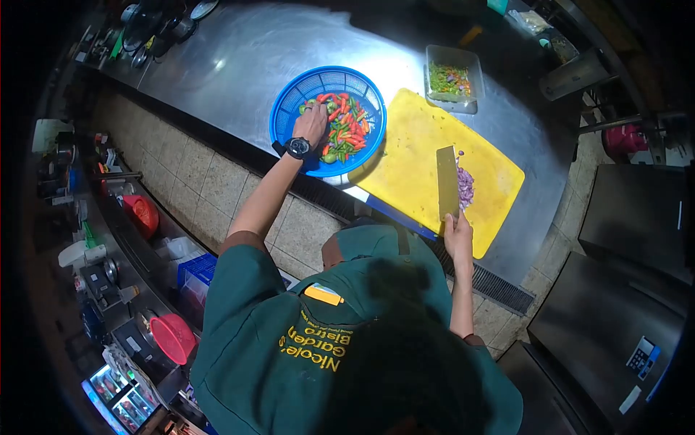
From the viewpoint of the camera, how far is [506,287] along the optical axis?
138.1 centimetres

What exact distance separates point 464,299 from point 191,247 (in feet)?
5.906

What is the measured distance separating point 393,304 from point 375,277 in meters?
0.055

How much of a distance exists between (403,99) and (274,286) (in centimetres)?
53.0

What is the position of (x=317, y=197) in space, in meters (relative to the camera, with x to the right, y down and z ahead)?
(-0.268, -0.124, 1.365)

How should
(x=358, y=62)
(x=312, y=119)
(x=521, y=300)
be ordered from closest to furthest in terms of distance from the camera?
(x=312, y=119), (x=358, y=62), (x=521, y=300)

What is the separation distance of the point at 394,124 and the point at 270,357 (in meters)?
0.558

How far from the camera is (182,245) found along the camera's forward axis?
1.274 meters

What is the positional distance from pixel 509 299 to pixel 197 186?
2.678 meters

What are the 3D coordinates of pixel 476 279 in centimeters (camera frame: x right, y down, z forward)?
(82.5, 44.2, 137.5)

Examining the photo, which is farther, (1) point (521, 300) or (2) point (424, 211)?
(1) point (521, 300)

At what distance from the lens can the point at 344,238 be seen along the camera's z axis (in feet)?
1.724

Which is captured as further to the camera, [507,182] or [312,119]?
[507,182]

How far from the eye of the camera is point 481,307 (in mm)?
1423

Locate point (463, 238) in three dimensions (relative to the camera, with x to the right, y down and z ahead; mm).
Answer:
(226, 47, 447)

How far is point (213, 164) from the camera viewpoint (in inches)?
56.33

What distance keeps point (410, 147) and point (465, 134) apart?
0.161 metres

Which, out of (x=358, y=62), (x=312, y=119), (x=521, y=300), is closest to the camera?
(x=312, y=119)

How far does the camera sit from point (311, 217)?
140.8 cm

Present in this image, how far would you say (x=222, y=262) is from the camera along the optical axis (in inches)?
9.73

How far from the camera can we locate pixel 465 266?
426 mm

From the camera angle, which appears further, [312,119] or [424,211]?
[424,211]

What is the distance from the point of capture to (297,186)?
1381mm
